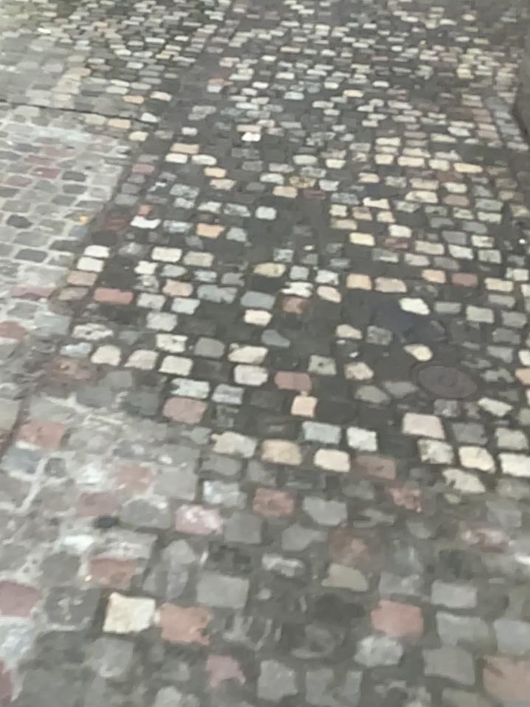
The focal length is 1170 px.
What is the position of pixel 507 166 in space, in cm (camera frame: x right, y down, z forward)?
(90, -70, 440)

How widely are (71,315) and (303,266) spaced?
781mm

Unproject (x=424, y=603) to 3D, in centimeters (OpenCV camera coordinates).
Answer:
(31, 48, 237)

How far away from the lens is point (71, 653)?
7.05 feet

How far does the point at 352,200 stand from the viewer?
4.05 metres

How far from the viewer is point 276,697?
2112mm

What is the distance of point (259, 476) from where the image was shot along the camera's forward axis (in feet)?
8.75

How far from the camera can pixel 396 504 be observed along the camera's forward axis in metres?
2.64

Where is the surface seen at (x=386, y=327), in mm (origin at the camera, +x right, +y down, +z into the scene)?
(337, -76, 3326)

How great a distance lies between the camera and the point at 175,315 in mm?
3245

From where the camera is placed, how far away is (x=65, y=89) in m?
4.76

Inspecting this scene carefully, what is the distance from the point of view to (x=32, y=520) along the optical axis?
2.45 metres

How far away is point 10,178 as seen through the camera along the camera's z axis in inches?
155
